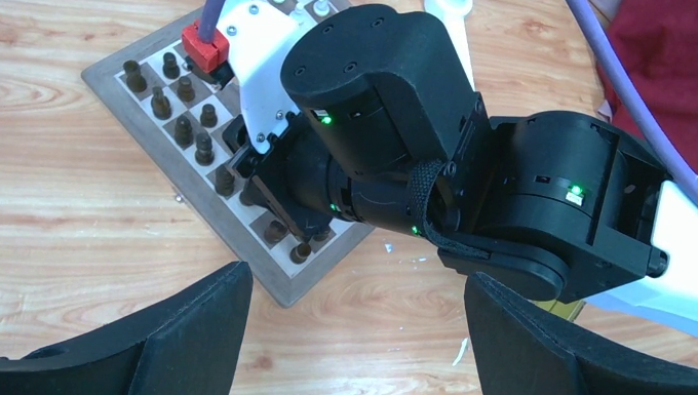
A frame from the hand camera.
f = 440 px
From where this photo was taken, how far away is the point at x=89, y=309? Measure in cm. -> about 37.8 centimeters
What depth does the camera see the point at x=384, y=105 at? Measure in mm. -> about 178 millimeters
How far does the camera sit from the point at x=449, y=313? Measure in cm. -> about 47.7 centimeters
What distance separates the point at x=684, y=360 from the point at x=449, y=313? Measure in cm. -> about 35.0 centimeters
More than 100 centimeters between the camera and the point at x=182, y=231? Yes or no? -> no
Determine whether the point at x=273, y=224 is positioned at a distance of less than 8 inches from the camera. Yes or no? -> no
